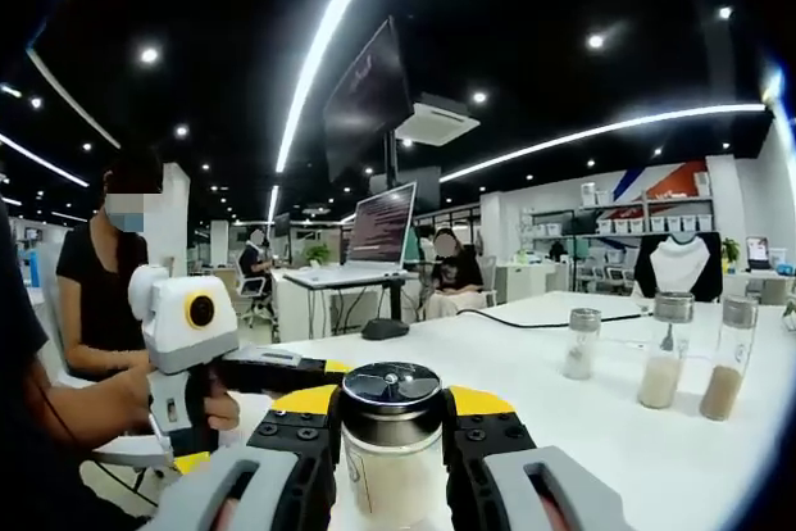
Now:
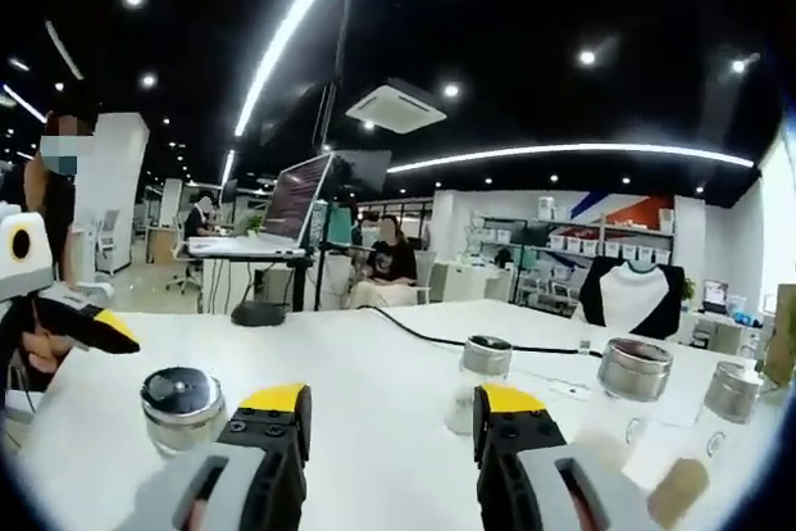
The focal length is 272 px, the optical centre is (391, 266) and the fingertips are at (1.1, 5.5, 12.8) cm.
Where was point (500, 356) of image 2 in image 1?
[597, 317]
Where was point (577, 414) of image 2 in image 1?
[643, 360]
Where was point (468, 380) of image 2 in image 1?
[579, 337]
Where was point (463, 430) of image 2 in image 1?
[580, 375]
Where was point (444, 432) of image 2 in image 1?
[565, 381]
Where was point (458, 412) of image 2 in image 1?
[574, 363]
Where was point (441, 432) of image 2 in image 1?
[564, 381]
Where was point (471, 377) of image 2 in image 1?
[578, 336]
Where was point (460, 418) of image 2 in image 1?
[576, 368]
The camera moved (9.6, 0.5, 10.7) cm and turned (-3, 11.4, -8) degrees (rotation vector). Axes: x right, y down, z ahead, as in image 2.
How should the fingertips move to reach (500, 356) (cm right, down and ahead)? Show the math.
In image 1: (597, 317)
Lens distortion: too large to triangulate
Depth ~ 20.5 cm
Right of the camera ~ 9.1 cm
Down from the camera ~ 7.5 cm
Offset = (right, down, depth) - fingertips = (9.1, 7.5, 20.5) - (1.1, 5.5, 12.8) = (8.0, 2.0, 7.7) cm
Between the fingers? no
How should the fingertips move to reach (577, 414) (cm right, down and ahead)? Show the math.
In image 1: (643, 360)
Lens distortion: too large to triangulate
Depth ~ 22.6 cm
Right of the camera ~ 21.8 cm
Down from the camera ~ 17.4 cm
Offset = (right, down, depth) - fingertips = (21.8, 17.4, 22.6) - (1.1, 5.5, 12.8) = (20.7, 11.9, 9.8) cm
Between the fingers? no
